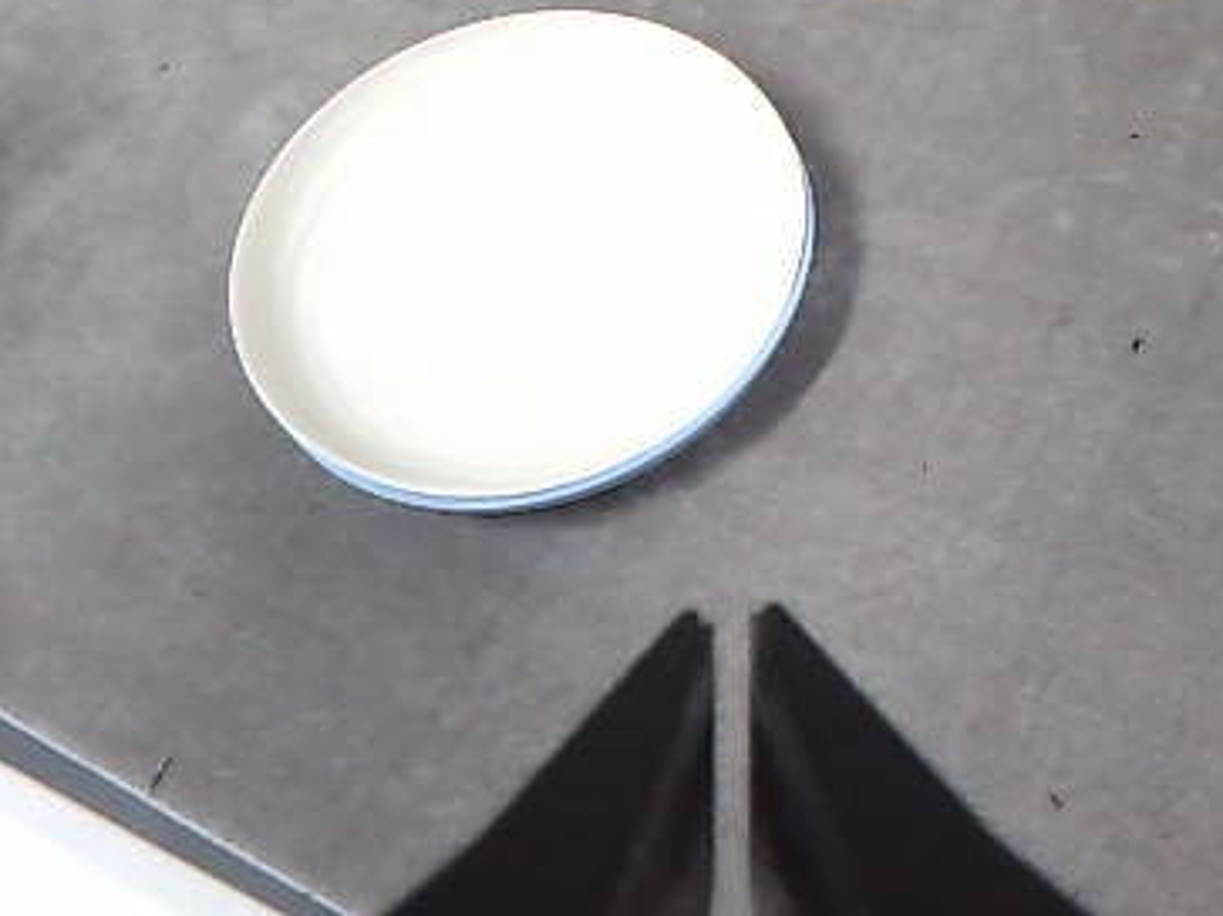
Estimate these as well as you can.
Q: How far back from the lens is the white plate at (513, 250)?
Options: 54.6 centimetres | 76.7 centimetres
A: 54.6 centimetres
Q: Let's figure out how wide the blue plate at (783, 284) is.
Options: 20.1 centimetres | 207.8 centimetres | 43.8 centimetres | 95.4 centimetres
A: 20.1 centimetres
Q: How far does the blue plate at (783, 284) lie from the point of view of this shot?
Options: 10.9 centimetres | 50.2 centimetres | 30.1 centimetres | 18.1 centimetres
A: 50.2 centimetres
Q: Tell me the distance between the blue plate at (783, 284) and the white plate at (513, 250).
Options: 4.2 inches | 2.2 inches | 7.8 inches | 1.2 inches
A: 4.2 inches
